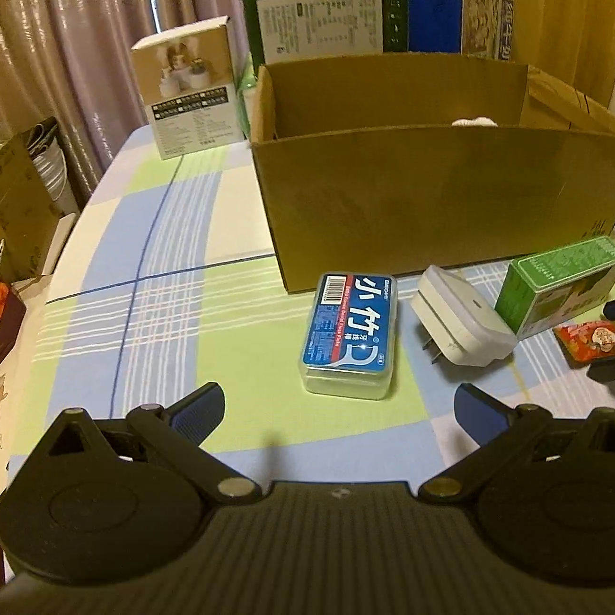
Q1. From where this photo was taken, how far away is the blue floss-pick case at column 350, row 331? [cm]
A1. around 21.5cm

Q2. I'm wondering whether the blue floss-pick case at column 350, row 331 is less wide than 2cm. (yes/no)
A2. no

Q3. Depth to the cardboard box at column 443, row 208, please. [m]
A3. around 0.233m

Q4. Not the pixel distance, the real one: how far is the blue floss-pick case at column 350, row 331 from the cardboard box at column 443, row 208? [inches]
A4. around 4.2in

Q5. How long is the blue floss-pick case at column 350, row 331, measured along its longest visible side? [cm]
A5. around 8.4cm

